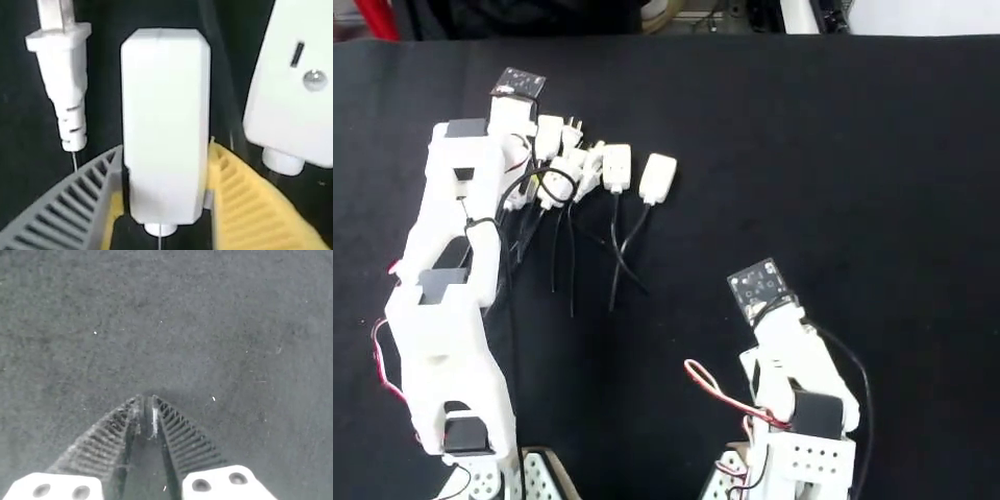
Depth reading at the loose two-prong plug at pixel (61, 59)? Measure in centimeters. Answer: 11.4 centimetres
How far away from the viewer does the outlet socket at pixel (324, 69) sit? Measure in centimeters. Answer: 10.4 centimetres
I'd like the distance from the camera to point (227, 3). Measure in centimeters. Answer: 12.2 centimetres
